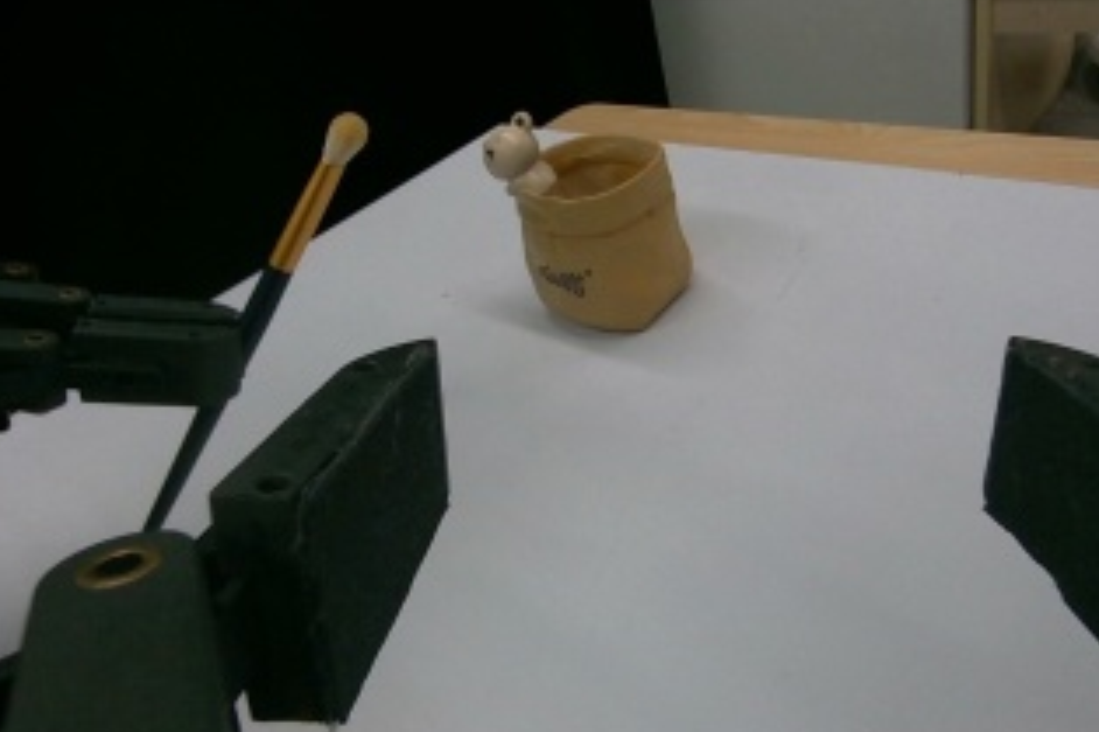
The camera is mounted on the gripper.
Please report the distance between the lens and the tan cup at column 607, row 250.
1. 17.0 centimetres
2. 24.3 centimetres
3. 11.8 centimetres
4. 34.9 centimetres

4

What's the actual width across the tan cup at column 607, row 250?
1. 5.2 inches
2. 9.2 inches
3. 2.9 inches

3

